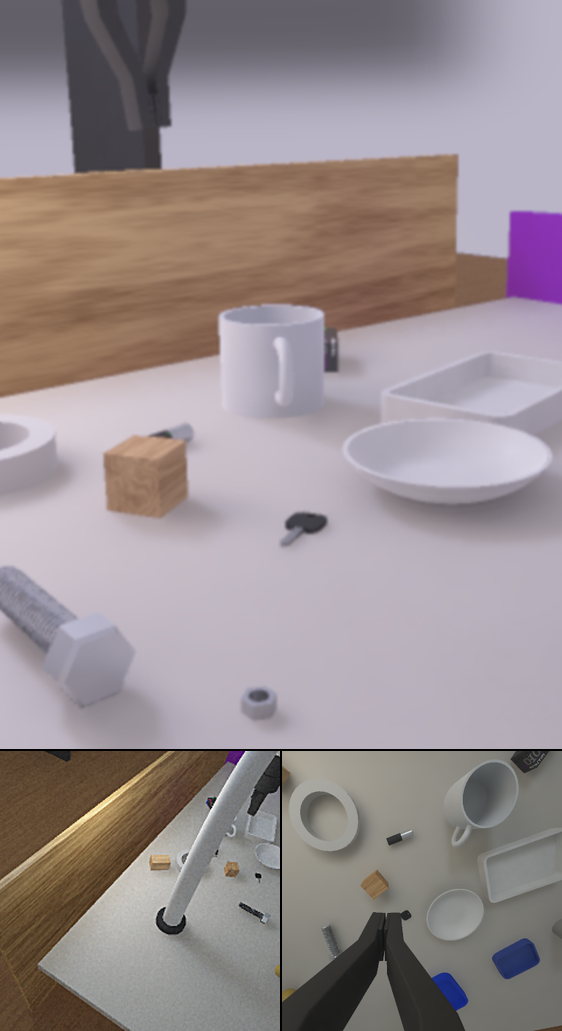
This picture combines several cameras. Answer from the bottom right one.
(1) State the distance between the gripper fingertips and the key at (405, 915). Reply in plain English.
Solution: The distance separating the key at (405, 915) from the fingertips is 25.3cm.
(2) The bolt at (330, 941) — how far ahead of the fingertips along the approach axis? Reply in plain English.
Solution: The axial distance from the jaws to the bolt at (330, 941) is 19.5cm.
(3) Which is closer to your fingertips, the bowl at (455, 914) or the block at (374, 884)? Reply in plain English.
Solution: The fingertips lie closer to one of the bowl at (455, 914) and the block at (374, 884): the block.
(4) What's the vertical misalignment between the gripper heading and the bolt at (330, 941), seen in the wrist cam? Reply in plain English.
Solution: The up/down offset of the bolt at (330, 941) from the tool axis, in the gripper's frame, is 16.0cm down.
(5) The mug at (481, 798): offset from the fingertips, in the hand frame? Reply in plain English.
Solution: The fingertips will meet the mug at (481, 798) after a gripper-frame move of 15.8cm to the right, 12.6cm up and 23.4cm forward.
(6) fingertips to the roll of tape at (301, 808), forward component along the approach axis only? Reply in plain English.
Solution: In the pointing direction, the distance still to close between the jaws and the roll of tape at (301, 808) is 19.5cm.
(7) Report the horizontal and vertical correction that brings the gripper in line with the battery at (399, 837). Reply in plain English.
Solution: Aligning the claw with the battery at (399, 837) in the end effector's frame takes 0.6cm to the right and 5.8cm up.
